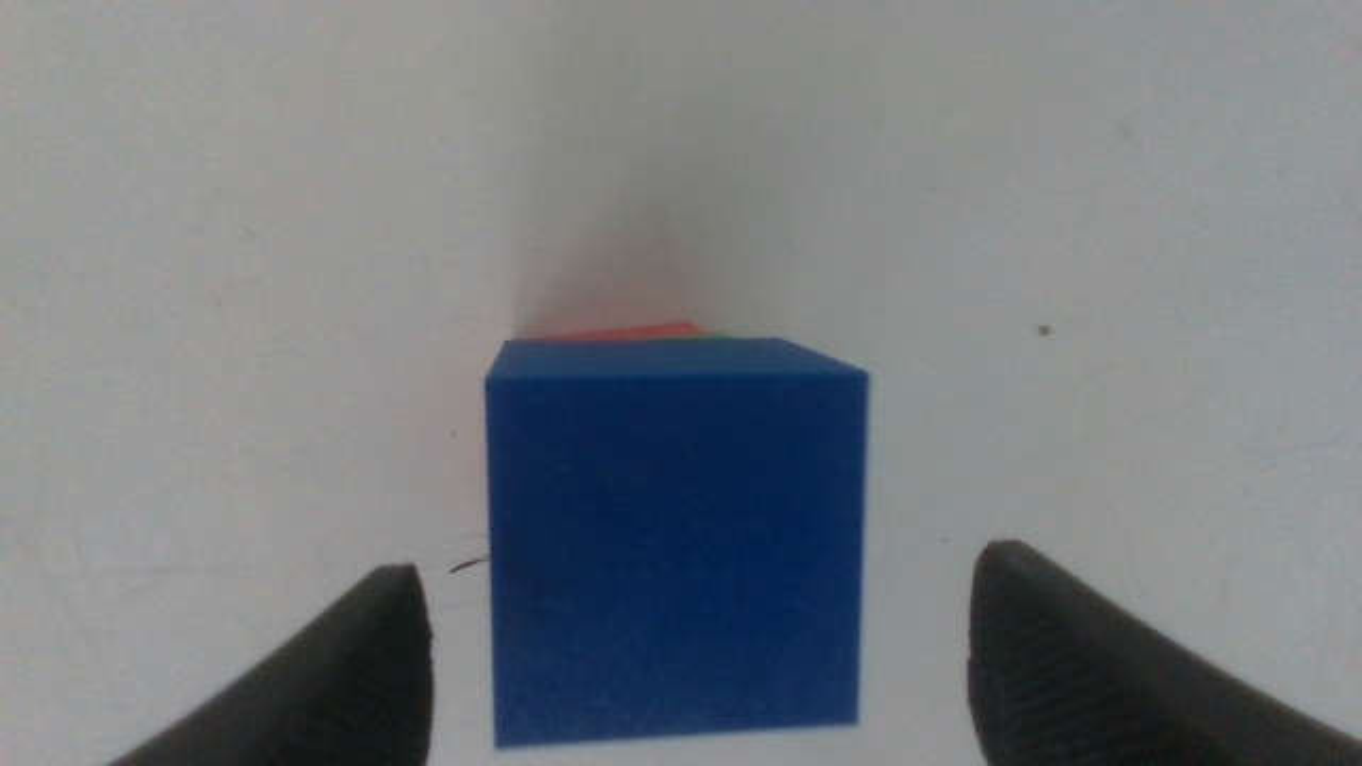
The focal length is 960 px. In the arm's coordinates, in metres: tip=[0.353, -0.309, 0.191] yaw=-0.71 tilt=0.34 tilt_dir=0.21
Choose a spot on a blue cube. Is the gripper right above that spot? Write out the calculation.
Blue cube: at (677, 445)
Where the gripper would land: (648, 540)
Gap right in the picture ≈ 0.006 m
Gap up in the picture ≈ 0.017 m
Picture right, in the arm's axes = (cos(yaw), sin(yaw)) = (cos(-0.71), sin(-0.71)) = (0.758, -0.652)
Picture up, in the arm's axes = (-sin(yaw), cos(yaw)) = (0.652, 0.758)
Move = gap right · picture right + gap up · picture up = 0.006 · (0.758, -0.652) + 0.017 · (0.652, 0.758) = (0.016, 0.009) m
New position = tip + move = (0.353, -0.309) + (0.016, 0.009) = (0.369, -0.300) m
Length of the move = √(0.016² + 0.009²) = 0.018 m
Lined up (within 0.02 m)? 0.018 < 0.02, so yes
